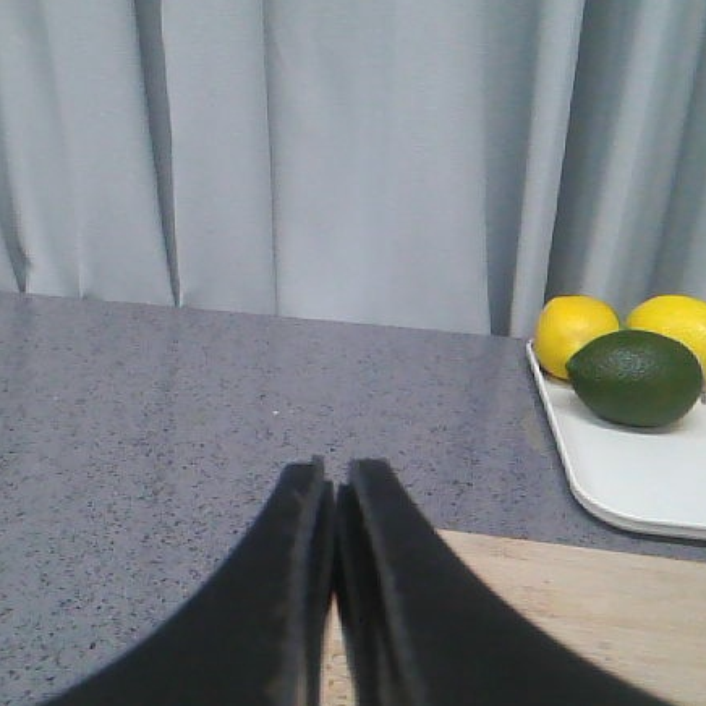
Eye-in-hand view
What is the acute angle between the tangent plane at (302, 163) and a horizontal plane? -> approx. 89 deg
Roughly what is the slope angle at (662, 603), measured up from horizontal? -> approx. 1 deg
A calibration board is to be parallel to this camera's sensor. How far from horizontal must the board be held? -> approx. 66 deg
